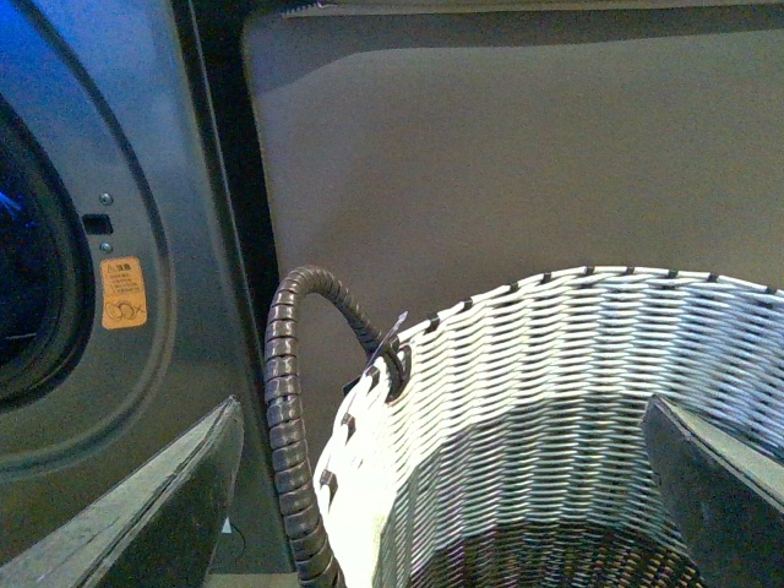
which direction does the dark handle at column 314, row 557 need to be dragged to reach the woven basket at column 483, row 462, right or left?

right

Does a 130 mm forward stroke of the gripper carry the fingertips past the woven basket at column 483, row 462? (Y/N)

N

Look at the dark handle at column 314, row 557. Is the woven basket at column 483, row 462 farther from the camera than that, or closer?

farther

